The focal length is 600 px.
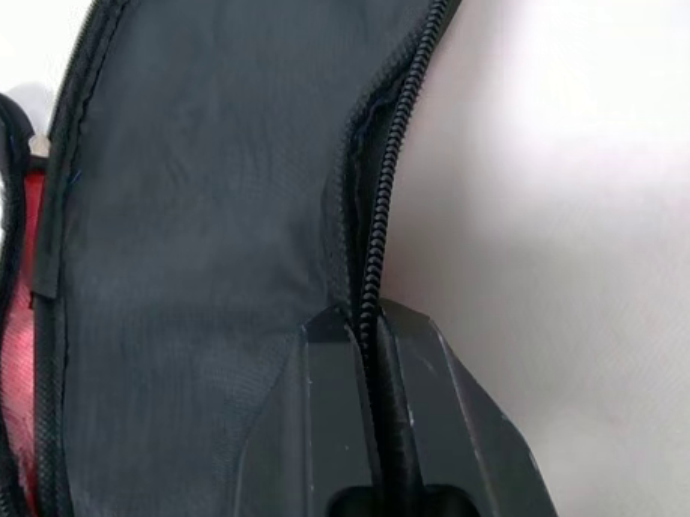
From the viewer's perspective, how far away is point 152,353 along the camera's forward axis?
0.457 feet

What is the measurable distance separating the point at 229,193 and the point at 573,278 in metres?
0.079

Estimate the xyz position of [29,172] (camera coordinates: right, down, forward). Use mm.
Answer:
(-103, -28, 185)

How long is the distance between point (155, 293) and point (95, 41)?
10.4 cm

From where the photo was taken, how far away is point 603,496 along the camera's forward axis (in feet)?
0.335

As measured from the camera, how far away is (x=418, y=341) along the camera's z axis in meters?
0.076

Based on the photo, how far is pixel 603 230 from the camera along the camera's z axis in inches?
4.49

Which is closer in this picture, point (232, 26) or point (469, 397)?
point (469, 397)

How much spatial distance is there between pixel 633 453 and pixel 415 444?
5.8 cm

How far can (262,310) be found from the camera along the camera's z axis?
0.400ft

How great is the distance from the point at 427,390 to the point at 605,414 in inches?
2.06

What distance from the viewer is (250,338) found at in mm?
122

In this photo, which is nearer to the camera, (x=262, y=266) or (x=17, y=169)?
(x=262, y=266)

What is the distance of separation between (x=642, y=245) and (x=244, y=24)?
113 millimetres

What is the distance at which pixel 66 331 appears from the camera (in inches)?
6.18

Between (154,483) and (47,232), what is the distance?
0.085m

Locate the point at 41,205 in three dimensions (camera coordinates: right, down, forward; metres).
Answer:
(-0.092, -0.016, 0.173)

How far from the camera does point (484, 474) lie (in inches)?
2.40

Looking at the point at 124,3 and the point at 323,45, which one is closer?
the point at 323,45

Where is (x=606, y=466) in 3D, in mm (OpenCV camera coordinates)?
(44, 36, 103)

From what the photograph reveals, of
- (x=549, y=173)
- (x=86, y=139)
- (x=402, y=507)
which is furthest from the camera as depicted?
(x=86, y=139)

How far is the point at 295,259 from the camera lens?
12.0 cm

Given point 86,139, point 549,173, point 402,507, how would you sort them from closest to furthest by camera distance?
point 402,507 → point 549,173 → point 86,139
